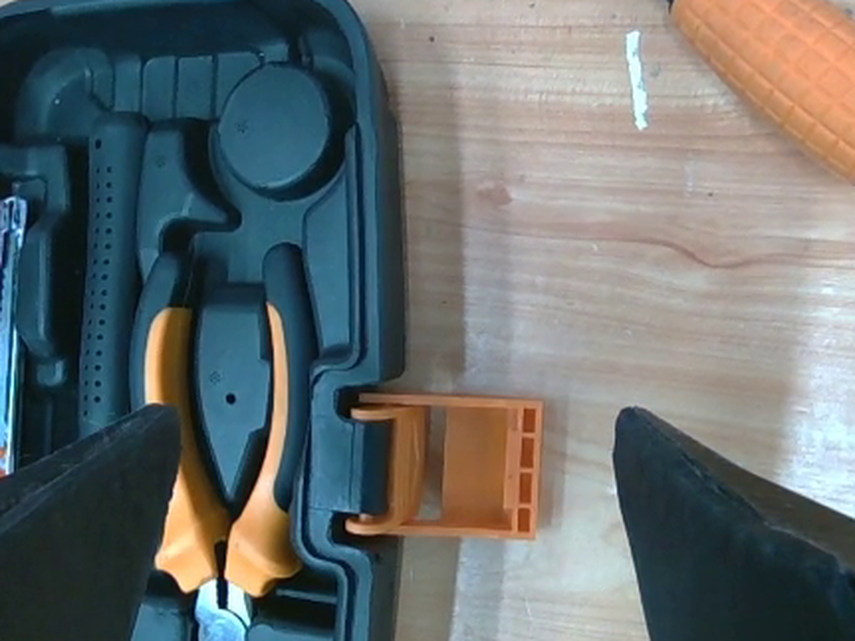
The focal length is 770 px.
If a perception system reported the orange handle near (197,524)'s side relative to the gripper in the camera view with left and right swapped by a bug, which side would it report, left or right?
Right.
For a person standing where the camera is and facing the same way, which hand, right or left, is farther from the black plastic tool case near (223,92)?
Right.
